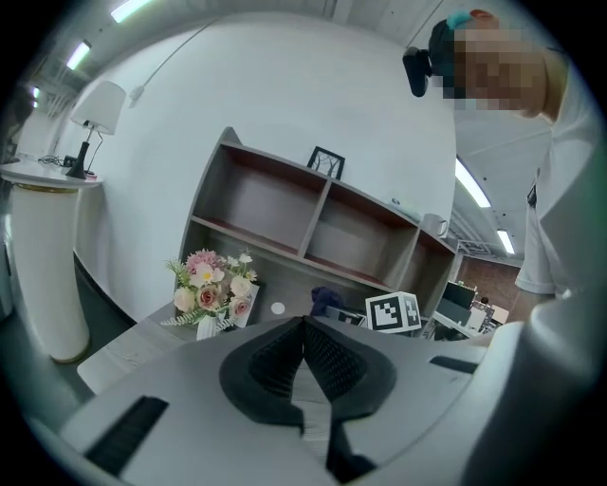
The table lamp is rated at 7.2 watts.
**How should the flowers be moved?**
Lift them gently by the base or vase so the petals aren't crushed.

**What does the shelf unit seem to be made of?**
It seems to be made of wood or wood-based board.

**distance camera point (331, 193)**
roughly 412mm

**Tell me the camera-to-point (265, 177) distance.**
roughly 442mm

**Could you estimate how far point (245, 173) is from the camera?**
roughly 433mm

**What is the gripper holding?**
Nothing, it appears empty.

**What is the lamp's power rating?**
The lamp is rated at 7.2 watts.

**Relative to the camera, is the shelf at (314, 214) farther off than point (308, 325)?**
yes

